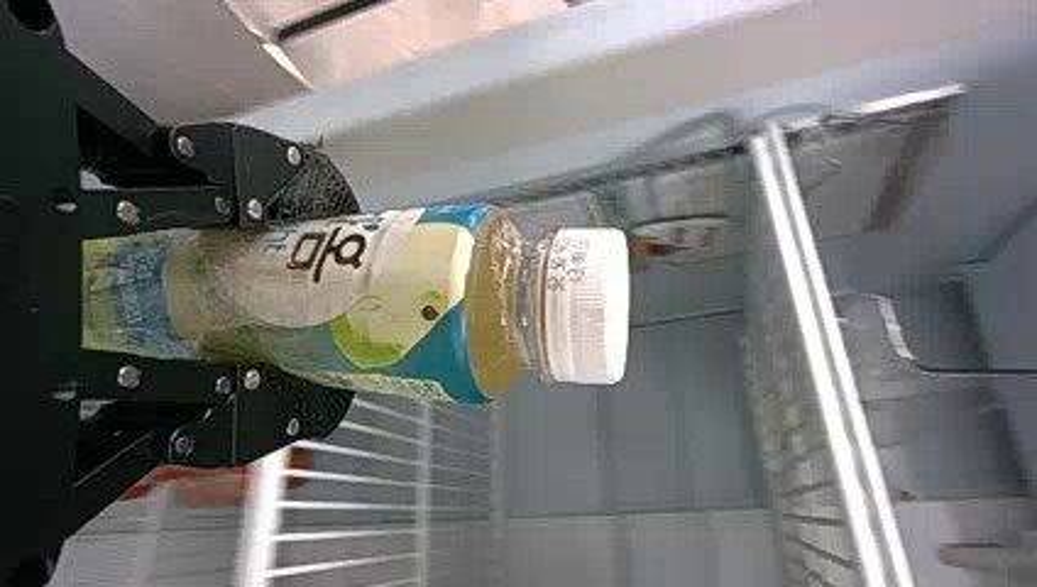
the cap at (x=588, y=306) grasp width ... 22 millimeters
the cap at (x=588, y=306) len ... 39 millimeters
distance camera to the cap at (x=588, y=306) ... 127 millimeters
